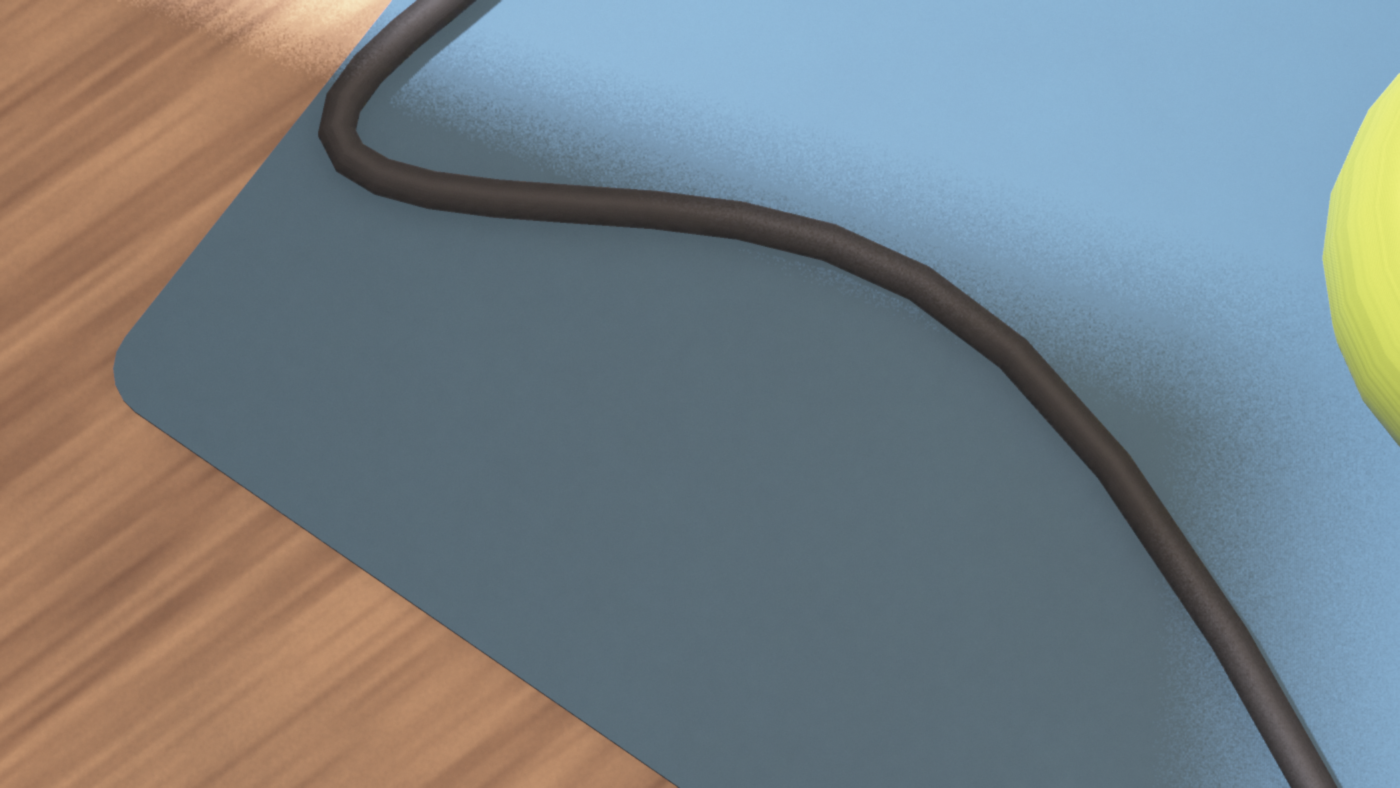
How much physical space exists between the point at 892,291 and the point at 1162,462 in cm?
5.0

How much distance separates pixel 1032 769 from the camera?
534 millimetres

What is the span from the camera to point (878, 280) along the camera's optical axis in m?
0.554

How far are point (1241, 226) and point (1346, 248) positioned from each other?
0.050 m

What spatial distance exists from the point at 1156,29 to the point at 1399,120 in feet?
0.236

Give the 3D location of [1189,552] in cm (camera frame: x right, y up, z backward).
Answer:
(7.5, -2.4, -53.9)

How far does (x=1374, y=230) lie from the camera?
1.656ft

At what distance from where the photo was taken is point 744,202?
0.557m

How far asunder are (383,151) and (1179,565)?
14.2 cm

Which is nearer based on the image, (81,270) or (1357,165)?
(1357,165)

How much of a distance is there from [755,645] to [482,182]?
0.279ft

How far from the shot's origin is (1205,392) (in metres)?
0.553

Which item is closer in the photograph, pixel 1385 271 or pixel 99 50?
pixel 1385 271

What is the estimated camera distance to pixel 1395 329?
502mm

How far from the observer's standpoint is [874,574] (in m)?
0.543

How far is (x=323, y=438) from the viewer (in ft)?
1.802

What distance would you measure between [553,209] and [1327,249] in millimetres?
121

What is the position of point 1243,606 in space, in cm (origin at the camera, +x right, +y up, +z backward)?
(8.3, -3.3, -54.2)

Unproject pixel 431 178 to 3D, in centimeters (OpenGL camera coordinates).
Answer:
(-4.2, 3.4, -55.6)

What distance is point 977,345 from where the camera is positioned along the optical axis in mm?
551
